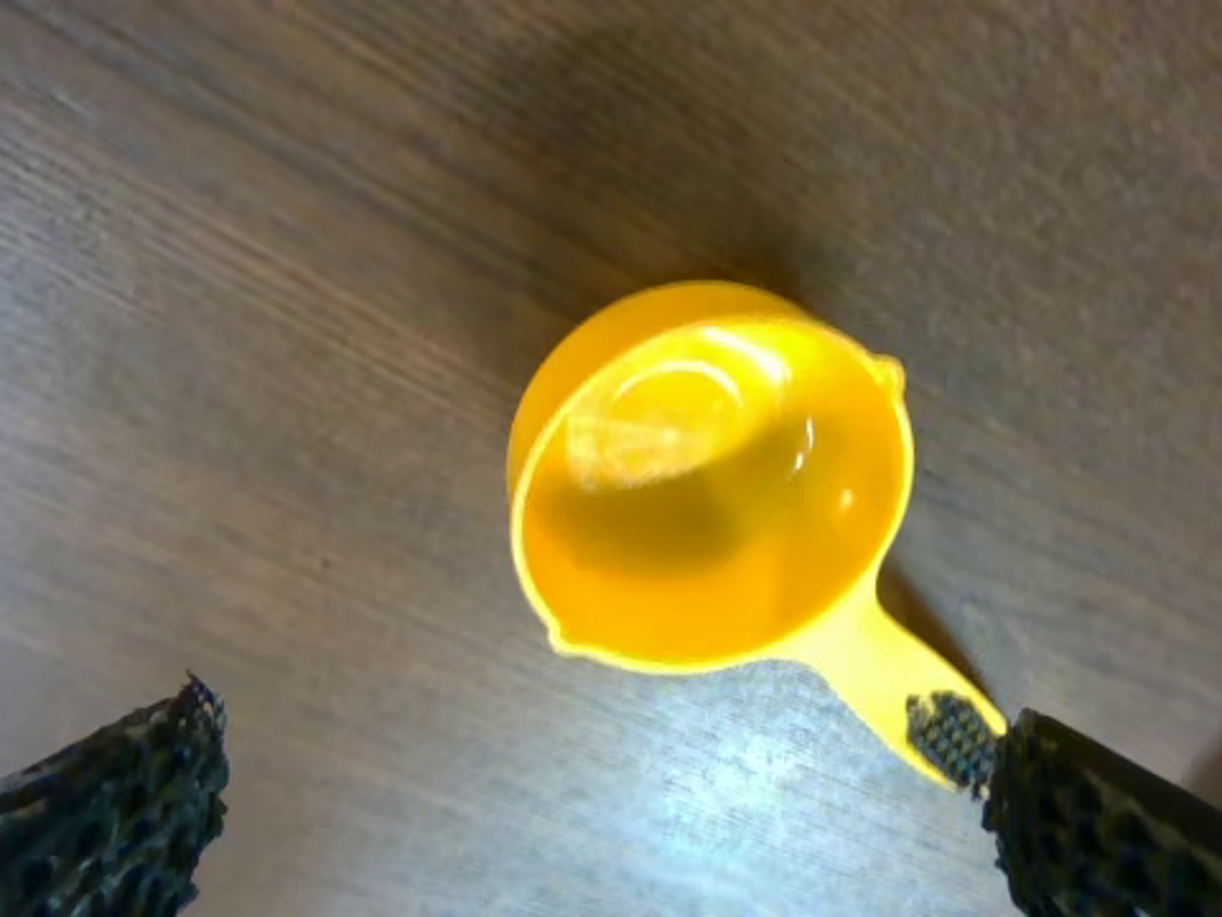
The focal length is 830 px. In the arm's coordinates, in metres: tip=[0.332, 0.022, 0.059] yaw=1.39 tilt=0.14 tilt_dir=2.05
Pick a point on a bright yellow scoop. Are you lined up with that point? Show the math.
Bright yellow scoop: at (714, 449)
Going straight down, the gripper lands at: (582, 537)
Error right in the image ≈ 0.026 m
Error up in the image ≈ 0.012 m
Image right, in the arm's axes = (cos(yaw), sin(yaw)) = (cos(1.39), sin(1.39)) = (0.180, 0.984)
Image up, in the arm's axes = (-sin(yaw), cos(yaw)) = (-0.984, 0.180)
Move = error right · image right + error up · image up = 0.026 · (0.180, 0.984) + 0.012 · (-0.984, 0.180) = (-0.007, 0.028) m
Goal = tip + move = (0.332, 0.022) + (-0.007, 0.028) = (0.325, 0.050) m
Distance to move = √((-0.007)² + 0.028²) = 0.029 m
Lined up (within 0.02 m)? 0.029 ≥ 0.02, so no
